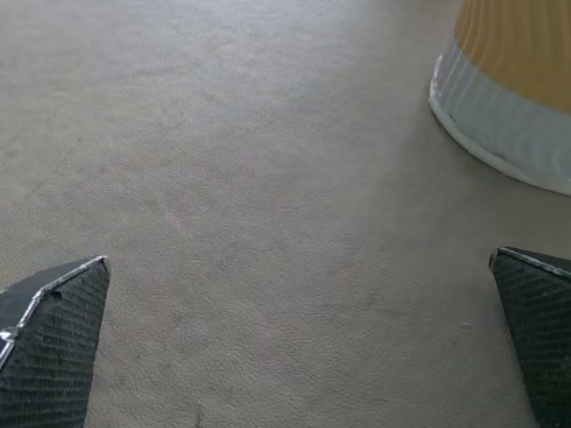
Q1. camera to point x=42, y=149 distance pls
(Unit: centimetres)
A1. 13 cm, roughly.

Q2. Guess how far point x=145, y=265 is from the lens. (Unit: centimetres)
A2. Maybe 11 cm.

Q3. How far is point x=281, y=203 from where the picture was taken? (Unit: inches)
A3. Looks like 5 in.

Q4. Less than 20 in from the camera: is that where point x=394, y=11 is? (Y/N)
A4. Y

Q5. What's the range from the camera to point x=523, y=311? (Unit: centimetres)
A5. I'd estimate 9 cm.

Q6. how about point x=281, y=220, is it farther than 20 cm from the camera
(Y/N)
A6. N

